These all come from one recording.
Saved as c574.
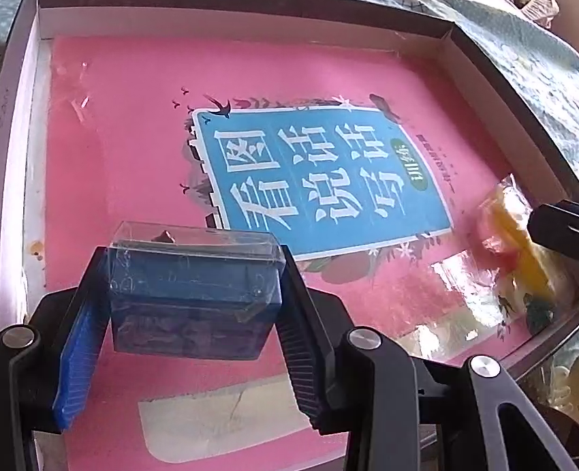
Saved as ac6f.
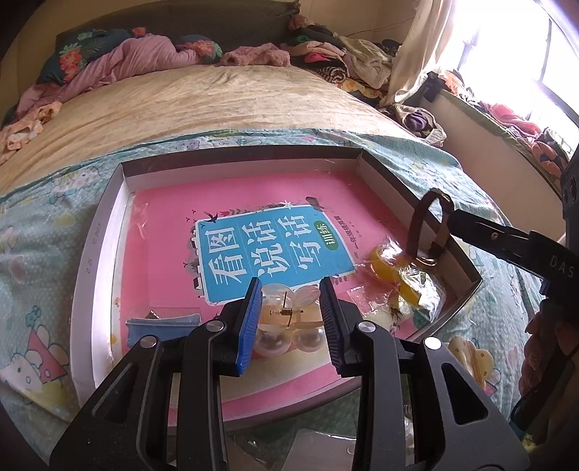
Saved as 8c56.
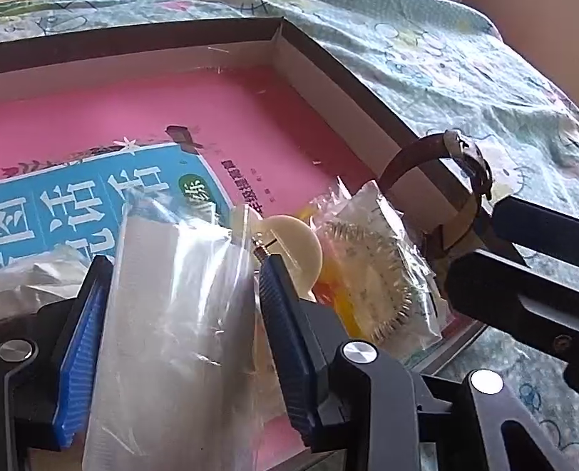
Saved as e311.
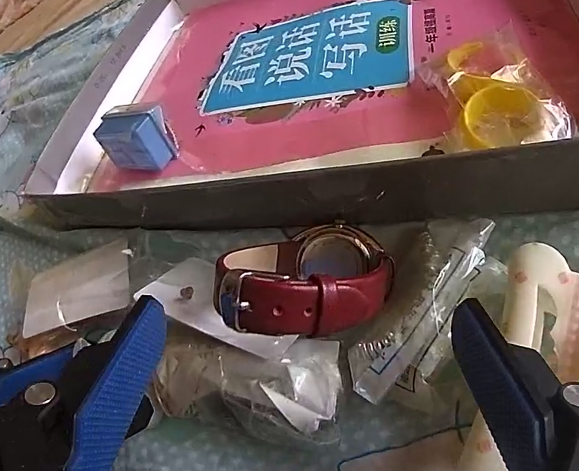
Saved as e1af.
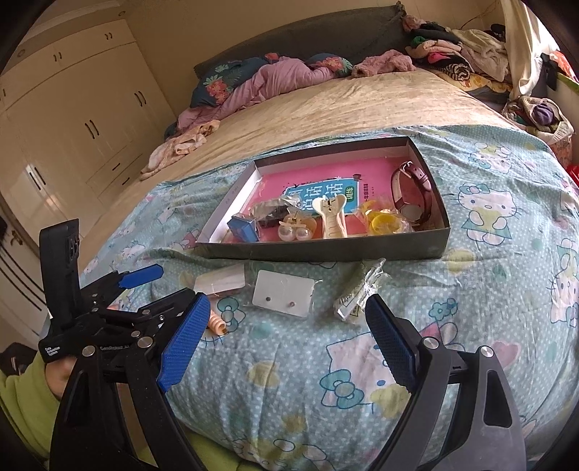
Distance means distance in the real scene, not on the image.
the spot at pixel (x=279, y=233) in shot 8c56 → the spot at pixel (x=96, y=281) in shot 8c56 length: 2.9 inches
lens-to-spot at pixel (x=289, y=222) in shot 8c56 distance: 6.2 inches
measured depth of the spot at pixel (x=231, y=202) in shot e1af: 14.1 inches
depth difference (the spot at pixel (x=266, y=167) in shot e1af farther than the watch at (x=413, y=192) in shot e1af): 6.5 inches
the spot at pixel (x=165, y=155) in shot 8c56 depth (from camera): 8.1 inches
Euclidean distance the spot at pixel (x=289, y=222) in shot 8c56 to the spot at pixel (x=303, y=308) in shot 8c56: 2.5 inches
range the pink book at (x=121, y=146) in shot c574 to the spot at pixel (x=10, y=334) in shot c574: 4.5 inches
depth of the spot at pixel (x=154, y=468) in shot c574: 4.2 inches
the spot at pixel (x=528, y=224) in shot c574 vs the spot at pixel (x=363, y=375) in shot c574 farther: the spot at pixel (x=528, y=224) in shot c574
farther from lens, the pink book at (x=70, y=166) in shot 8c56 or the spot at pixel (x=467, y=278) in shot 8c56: the pink book at (x=70, y=166) in shot 8c56
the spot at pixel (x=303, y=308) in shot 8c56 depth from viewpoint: 3.9 inches
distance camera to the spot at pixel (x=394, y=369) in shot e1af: 2.8 inches
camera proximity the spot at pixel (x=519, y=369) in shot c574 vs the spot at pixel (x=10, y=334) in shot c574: the spot at pixel (x=10, y=334) in shot c574
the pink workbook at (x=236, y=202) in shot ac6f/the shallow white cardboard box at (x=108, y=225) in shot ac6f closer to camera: the shallow white cardboard box
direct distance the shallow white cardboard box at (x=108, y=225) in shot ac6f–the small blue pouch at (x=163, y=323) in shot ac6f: 4.3 inches
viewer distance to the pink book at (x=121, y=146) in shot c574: 6.4 inches
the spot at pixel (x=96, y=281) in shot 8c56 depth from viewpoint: 3.8 inches
